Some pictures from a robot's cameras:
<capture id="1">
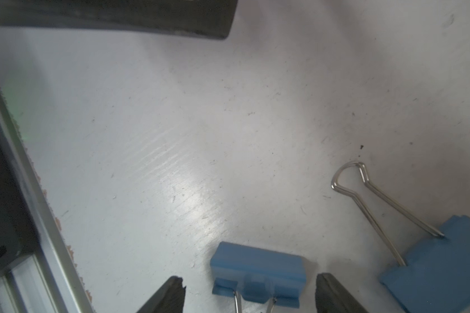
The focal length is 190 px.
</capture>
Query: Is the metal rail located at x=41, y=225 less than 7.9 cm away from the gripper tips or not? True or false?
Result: false
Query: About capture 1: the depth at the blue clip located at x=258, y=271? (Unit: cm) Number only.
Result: 9.8
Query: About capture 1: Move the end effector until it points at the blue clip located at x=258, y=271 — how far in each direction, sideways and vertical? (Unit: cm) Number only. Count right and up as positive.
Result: 0.7, 0.1
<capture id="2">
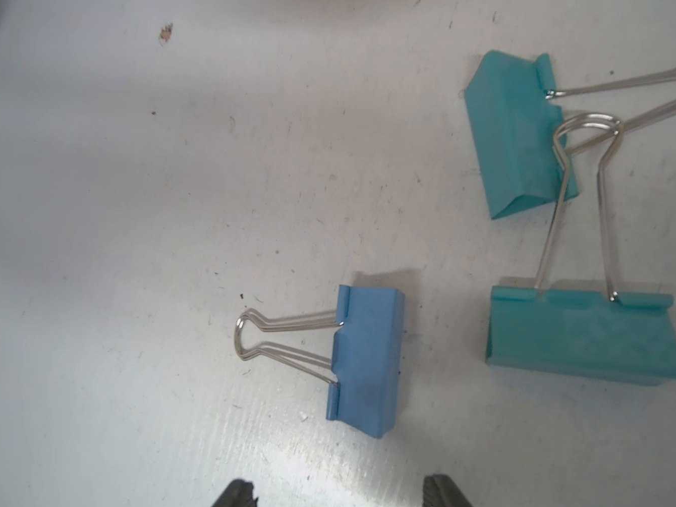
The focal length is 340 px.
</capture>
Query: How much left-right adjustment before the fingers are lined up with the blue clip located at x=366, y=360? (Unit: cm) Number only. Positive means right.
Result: 1.4
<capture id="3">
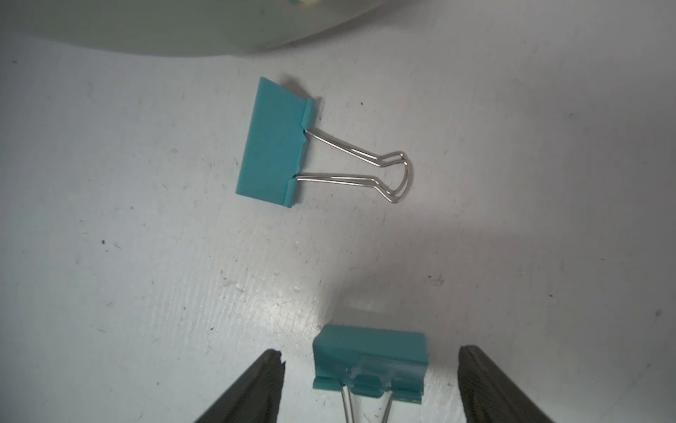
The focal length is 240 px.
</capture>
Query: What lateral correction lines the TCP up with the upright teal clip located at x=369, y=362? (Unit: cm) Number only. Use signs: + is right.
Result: 0.3
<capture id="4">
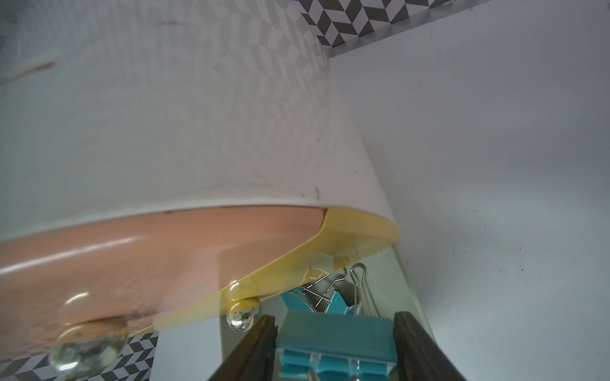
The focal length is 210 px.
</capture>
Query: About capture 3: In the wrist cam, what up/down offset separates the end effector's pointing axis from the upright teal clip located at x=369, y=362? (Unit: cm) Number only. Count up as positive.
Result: -0.4
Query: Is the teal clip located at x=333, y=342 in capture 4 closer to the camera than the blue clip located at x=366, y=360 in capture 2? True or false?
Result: true
